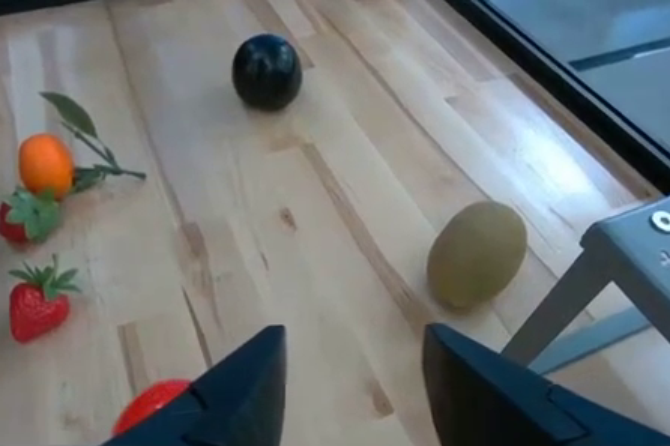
Which way should the gripper move sideways to back away from the strawberry seen at [39, 307], left or right, from the camera's view?
Answer: Right.
From the camera's point of view, which way should the gripper move to reach the brown kiwi seen at [476, 254], left or right?
Answer: Right.
If the dark round plum seen at [266, 66] and the strawberry seen at [39, 307] were packed in a box in reverse order from how the photo shows them, which side would the strawberry seen at [39, 307] be on, right or left?
Answer: Right.
If a robot sorting these two by position mixed up its rule and ordered them right-to-left instead of left-to-right, which comes first, the dark round plum seen at [266, 66] or the brown kiwi seen at [476, 254]?
Answer: The brown kiwi.
Suppose the gripper picks items starting from the bottom of the frame and working up. Which of the dark round plum seen at [266, 66] or the brown kiwi seen at [476, 254] does it pick first?
Answer: The brown kiwi.
